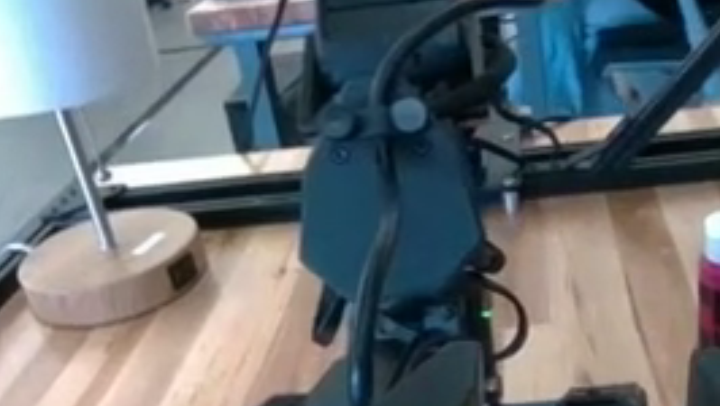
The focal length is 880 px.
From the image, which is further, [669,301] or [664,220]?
[664,220]

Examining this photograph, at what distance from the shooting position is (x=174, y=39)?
493.2 centimetres

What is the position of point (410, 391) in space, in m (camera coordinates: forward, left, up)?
(0.089, -0.005, -0.019)

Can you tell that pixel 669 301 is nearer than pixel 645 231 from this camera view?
Yes

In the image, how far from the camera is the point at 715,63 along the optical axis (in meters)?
0.688

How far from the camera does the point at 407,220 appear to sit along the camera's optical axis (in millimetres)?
304

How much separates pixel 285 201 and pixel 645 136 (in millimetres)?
323

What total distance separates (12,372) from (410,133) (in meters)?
0.464

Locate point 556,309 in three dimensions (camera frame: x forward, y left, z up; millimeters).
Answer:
(595, -137, -74)

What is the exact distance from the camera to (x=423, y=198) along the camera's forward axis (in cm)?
30.4

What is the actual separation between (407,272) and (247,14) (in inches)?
61.52

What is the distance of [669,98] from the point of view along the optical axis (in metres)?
0.709

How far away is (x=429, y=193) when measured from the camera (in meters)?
0.304

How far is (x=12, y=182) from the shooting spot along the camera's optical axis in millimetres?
3661

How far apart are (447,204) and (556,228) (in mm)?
426

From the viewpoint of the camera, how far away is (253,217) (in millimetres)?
817

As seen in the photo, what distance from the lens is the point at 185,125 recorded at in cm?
377.6

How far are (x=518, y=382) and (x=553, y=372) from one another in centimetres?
2.3

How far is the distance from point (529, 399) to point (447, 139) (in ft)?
0.860

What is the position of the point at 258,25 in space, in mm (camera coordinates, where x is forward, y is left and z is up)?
(1813, 190, 348)
